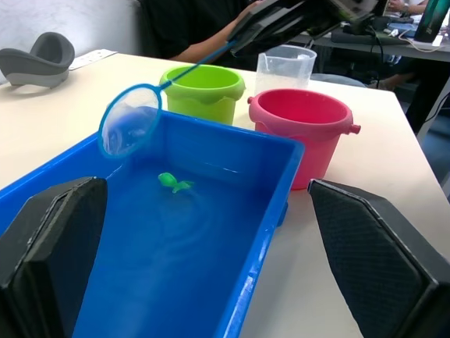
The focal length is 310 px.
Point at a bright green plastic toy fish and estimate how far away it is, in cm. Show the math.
Location: (168, 180)
Edges: (158, 178), (187, 189)
Apparent size = sqrt((187 - 158)**2 + (189 - 178)**2) = 31 px
Actual size ~ 3.4 cm
Depth = focal length * actual size / apparent size = 310 * 3.4 / 31 = 34.0 cm
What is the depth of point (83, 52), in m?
0.809
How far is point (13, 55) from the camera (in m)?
0.530
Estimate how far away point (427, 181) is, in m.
0.361
